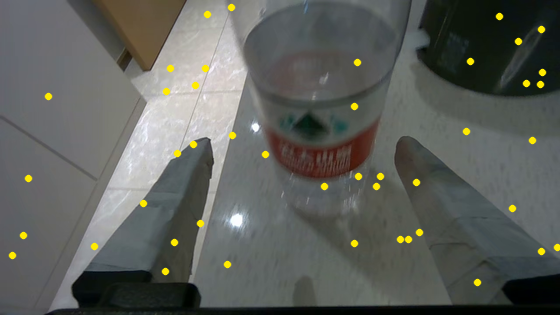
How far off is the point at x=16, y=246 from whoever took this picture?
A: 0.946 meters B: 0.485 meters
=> A
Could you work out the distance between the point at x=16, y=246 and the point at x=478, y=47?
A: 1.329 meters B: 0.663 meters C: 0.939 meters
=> A
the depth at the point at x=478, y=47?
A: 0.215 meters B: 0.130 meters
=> A
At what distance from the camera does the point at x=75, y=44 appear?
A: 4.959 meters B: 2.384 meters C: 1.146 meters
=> C
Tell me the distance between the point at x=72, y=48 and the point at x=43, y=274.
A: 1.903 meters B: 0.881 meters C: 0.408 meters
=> B
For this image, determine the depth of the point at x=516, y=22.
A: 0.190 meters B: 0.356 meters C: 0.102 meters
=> A
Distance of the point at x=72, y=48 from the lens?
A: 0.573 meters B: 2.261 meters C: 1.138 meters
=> C
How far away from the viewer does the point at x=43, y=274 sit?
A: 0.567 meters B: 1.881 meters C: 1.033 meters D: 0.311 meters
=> C
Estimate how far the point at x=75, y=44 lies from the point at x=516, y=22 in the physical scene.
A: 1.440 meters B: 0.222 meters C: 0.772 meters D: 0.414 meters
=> A
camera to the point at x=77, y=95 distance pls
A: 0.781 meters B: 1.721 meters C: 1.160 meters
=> C
